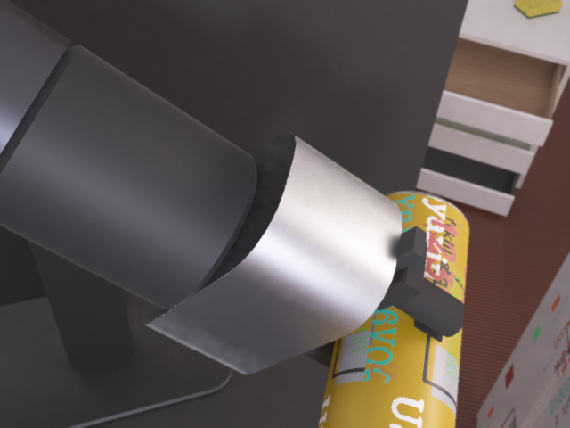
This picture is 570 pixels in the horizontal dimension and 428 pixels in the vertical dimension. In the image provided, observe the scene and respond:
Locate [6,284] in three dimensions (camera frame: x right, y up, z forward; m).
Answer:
(-0.218, -0.055, 0.530)

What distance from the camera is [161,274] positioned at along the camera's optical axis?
0.749 ft

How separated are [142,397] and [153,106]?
0.410 meters

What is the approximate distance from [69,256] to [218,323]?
0.059 m

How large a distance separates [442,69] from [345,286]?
1.087 feet

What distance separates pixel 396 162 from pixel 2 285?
0.334m

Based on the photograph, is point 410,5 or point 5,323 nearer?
point 410,5

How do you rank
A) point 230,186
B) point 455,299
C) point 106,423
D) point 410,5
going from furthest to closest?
point 106,423 → point 410,5 → point 455,299 → point 230,186

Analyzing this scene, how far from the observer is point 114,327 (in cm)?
57.0

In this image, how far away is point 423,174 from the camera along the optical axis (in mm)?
1837

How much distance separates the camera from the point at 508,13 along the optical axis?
1.749 metres

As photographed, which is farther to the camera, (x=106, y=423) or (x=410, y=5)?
(x=106, y=423)

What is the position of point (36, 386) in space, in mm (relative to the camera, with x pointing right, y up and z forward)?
(-214, -148, 582)

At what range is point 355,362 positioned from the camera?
267 mm

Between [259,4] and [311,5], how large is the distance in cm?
3.5

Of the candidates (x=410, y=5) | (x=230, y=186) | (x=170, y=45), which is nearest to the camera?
(x=230, y=186)

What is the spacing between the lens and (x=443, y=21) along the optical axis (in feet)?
1.574

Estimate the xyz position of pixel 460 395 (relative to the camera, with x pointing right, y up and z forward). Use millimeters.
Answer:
(379, -393, 1468)

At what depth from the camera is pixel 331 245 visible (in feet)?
0.729

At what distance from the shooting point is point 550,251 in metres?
1.766

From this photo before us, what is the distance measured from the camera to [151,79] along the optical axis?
0.437 m

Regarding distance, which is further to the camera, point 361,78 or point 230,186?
point 361,78

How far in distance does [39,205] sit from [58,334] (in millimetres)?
442
